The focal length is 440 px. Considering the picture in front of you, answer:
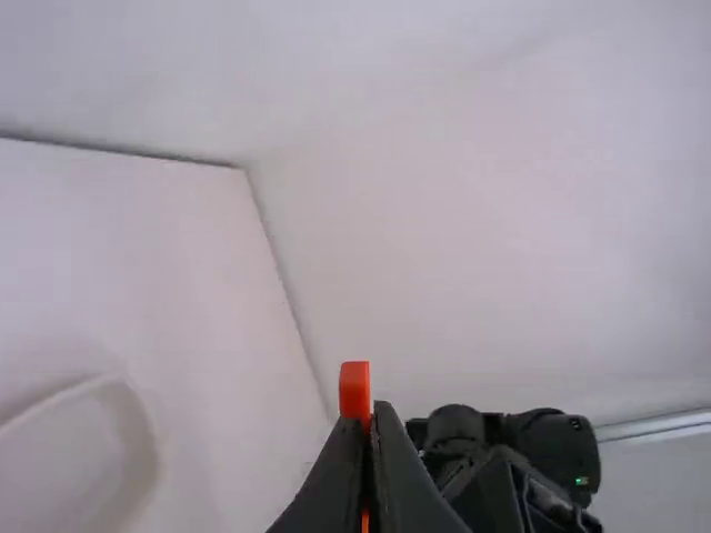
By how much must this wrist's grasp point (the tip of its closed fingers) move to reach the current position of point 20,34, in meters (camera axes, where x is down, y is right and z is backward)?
(-0.218, -0.269, -0.242)

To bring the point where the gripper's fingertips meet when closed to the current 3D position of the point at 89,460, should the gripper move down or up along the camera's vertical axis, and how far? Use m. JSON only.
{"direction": "down", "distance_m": 0.158}

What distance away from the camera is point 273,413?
811 millimetres

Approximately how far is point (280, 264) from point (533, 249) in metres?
0.565

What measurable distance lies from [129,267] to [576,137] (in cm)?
83.0

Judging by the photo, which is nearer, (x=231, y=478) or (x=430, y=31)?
(x=430, y=31)

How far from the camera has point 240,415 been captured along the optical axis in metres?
0.707

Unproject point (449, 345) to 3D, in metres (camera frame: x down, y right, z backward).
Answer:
(0.169, 0.189, -0.974)

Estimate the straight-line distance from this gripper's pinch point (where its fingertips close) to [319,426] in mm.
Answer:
959

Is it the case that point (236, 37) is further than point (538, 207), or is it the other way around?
point (538, 207)

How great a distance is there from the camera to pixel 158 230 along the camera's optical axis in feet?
2.099

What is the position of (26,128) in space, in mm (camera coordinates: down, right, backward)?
(-157, -373, -472)

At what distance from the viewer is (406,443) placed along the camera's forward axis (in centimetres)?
7.4

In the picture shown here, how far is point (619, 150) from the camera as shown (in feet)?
2.779

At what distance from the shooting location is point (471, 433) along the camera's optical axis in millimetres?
325

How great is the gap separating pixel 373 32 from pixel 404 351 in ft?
2.190

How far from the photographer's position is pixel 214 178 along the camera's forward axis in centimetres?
85.0

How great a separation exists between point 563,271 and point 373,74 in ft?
1.808

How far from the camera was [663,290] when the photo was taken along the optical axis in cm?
86.7

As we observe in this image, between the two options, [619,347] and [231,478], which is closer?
[231,478]

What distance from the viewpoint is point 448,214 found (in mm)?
932

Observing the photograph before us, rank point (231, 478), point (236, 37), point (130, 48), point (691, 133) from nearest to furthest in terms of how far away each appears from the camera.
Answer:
point (130, 48), point (236, 37), point (231, 478), point (691, 133)

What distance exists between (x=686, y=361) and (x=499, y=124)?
2.021 ft

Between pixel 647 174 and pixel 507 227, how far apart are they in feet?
0.922

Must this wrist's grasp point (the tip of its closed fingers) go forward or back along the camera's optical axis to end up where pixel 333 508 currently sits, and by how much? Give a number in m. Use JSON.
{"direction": "back", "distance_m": 0.038}

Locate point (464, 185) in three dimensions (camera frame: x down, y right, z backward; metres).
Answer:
(-0.179, 0.211, -0.916)

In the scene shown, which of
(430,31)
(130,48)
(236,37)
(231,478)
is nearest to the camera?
(130,48)
